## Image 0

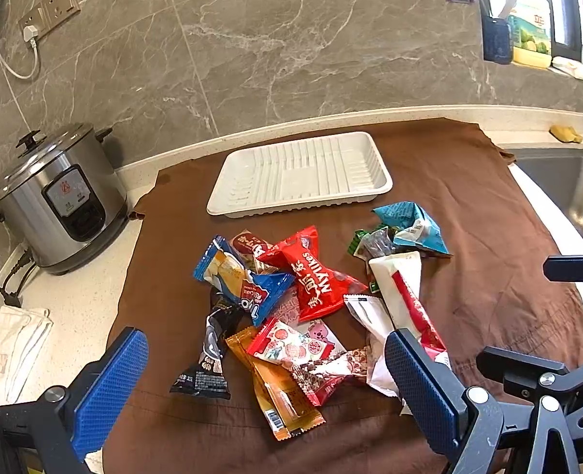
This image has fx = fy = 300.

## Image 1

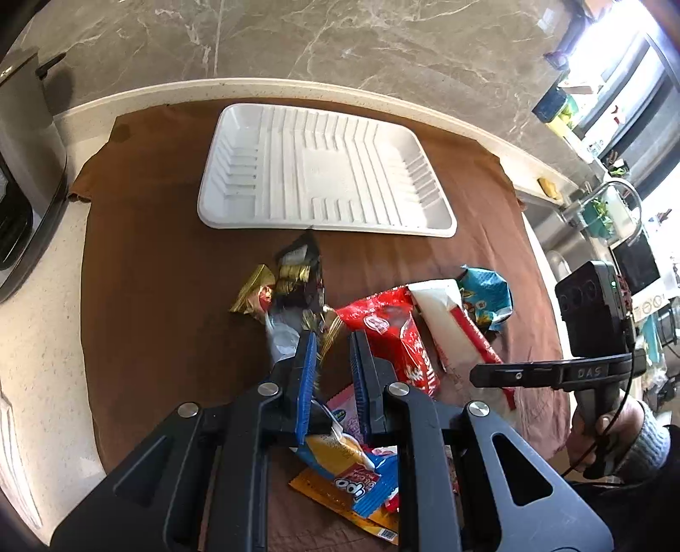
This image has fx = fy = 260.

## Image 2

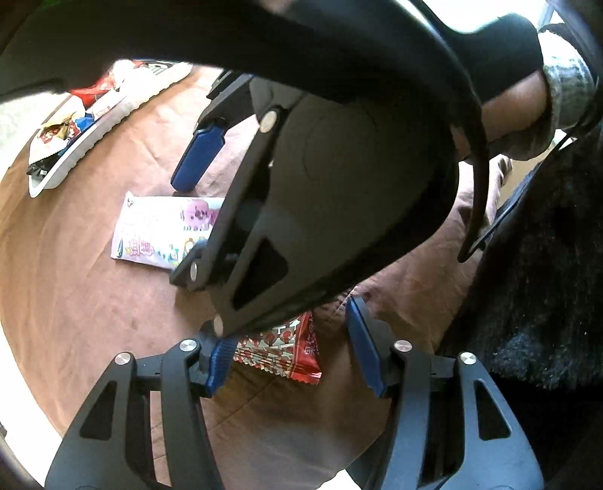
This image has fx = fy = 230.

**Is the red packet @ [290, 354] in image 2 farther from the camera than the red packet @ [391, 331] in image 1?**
no

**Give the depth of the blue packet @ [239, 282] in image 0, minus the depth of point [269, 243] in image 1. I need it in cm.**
6.2 centimetres

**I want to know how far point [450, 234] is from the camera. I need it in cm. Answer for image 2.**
roughly 13.2 centimetres

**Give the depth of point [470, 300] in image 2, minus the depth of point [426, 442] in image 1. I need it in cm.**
6.1 centimetres

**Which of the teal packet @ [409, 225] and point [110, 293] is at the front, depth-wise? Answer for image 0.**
the teal packet @ [409, 225]

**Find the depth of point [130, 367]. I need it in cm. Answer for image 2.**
roughly 6.0 centimetres

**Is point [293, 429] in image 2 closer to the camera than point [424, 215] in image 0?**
yes

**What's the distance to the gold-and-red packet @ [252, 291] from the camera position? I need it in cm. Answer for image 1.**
roughly 20.4 centimetres

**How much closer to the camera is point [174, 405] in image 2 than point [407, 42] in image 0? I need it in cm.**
42.1 centimetres

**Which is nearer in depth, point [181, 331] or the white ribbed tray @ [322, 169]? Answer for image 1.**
point [181, 331]

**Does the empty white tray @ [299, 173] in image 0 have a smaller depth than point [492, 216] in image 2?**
no

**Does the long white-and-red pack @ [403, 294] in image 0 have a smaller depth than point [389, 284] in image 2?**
no

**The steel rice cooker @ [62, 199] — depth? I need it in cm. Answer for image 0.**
roughly 36.2 centimetres

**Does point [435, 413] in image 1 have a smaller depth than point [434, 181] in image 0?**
yes

